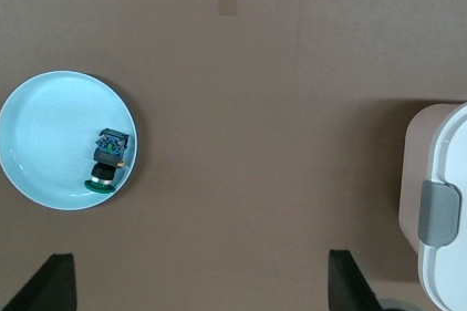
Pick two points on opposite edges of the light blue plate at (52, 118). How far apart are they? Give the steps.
Physical size ≈ 18.4 cm
Edges: (66, 71), (66, 209)
Size in the image = 209 − 71 = 138 px
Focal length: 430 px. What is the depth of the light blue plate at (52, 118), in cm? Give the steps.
Depth = focal length × physical size / size in the image = 430 × 18.4 / 138 = 57.3 cm
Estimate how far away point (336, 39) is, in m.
0.562
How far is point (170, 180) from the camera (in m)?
0.583
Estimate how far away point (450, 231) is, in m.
0.427
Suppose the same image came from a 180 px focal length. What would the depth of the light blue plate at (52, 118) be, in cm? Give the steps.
Depth = focal length × physical size / size in the image = 180 × 18.4 / 138 = 24.0 cm
